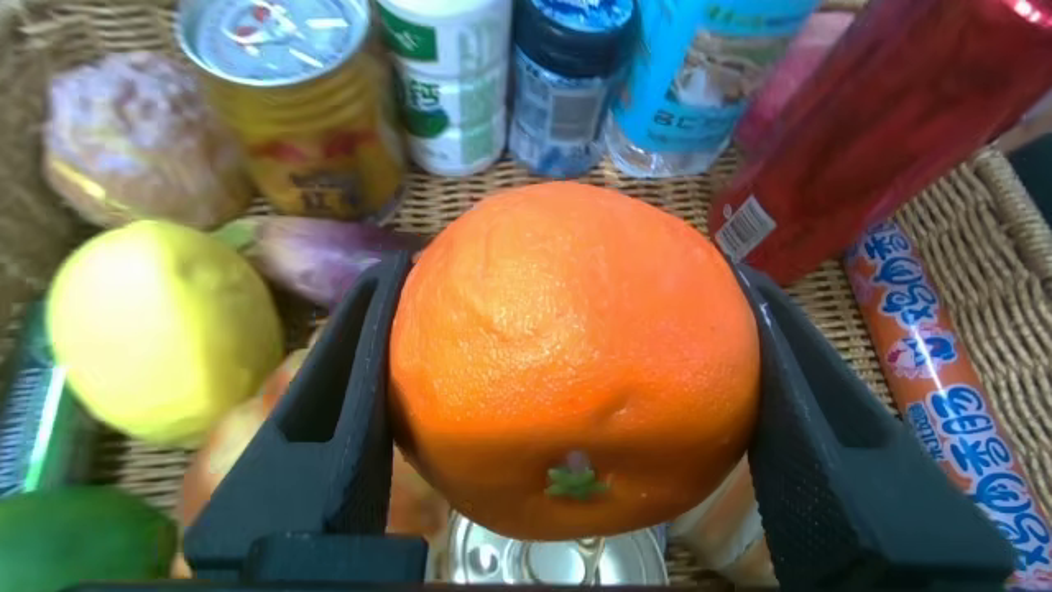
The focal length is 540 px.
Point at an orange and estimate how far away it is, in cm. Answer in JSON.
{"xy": [576, 342], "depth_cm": 8.2}
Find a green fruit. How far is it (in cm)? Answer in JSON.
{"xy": [161, 313], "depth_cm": 16.3}
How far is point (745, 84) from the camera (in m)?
0.212
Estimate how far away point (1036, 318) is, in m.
0.197
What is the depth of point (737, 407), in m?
0.093
